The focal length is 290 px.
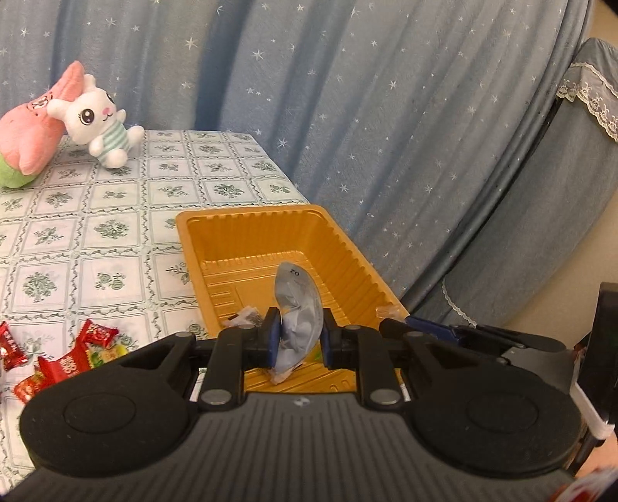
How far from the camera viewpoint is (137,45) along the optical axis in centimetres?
51.7

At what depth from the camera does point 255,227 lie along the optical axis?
1.233 ft

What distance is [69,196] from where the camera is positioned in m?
0.348

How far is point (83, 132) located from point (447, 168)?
1.151 meters

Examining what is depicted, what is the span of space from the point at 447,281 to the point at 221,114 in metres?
1.131

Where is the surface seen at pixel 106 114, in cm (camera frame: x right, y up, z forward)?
(-33.8, 22.7, 38.1)

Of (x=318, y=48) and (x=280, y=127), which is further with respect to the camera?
(x=280, y=127)

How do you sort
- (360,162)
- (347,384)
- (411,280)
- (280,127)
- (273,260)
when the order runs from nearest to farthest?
(347,384) < (273,260) < (280,127) < (360,162) < (411,280)

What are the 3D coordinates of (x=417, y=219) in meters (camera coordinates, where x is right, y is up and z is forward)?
(0.500, 0.107, 1.165)

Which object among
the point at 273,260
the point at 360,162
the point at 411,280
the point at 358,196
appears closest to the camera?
the point at 273,260

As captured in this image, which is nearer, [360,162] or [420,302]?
[360,162]

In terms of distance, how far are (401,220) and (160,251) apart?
1045mm

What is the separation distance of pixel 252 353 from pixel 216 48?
758mm

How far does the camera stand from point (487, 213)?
1006 mm

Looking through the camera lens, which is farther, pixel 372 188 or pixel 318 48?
pixel 372 188

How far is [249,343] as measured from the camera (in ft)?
0.315

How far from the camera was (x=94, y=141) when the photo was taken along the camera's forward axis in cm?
37.7

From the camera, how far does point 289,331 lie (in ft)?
0.443

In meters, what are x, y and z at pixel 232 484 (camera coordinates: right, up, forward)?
(-0.012, -0.041, 0.035)

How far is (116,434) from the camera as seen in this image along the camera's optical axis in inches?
1.59

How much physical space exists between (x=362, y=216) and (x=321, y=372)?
83.8 centimetres

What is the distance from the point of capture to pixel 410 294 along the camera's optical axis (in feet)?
4.483

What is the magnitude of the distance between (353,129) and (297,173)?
8.93 inches
